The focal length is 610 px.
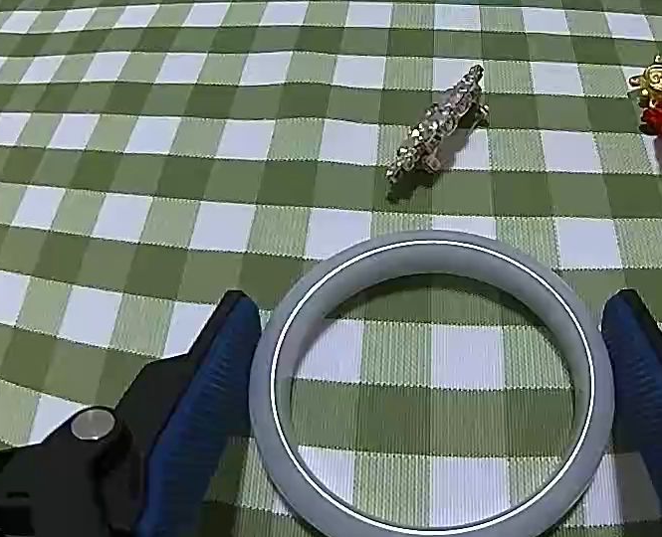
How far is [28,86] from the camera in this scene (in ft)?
0.618

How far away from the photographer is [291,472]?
0.109m

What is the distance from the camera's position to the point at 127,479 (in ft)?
0.252

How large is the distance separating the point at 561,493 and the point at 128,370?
91mm

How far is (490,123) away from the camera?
155mm

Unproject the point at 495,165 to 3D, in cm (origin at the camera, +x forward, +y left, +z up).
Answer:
(14.7, -4.1, 2.5)

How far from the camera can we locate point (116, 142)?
0.168 metres

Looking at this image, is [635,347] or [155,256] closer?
[635,347]

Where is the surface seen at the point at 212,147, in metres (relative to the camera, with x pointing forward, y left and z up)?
(0.162, 0.032, 0.032)

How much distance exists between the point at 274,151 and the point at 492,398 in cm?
8.4

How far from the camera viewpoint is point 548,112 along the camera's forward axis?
0.506 ft

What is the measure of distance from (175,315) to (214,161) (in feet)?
0.148

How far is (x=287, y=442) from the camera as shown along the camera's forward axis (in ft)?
0.371

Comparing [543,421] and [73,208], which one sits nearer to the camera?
[543,421]

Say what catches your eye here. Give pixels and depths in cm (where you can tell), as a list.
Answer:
- pale bangle [430,535]
- green checked desk [34,123]: 17.7 cm

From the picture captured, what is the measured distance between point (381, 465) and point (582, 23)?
0.487 ft

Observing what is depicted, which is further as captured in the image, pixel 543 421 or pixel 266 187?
pixel 266 187

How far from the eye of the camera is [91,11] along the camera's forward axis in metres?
0.208
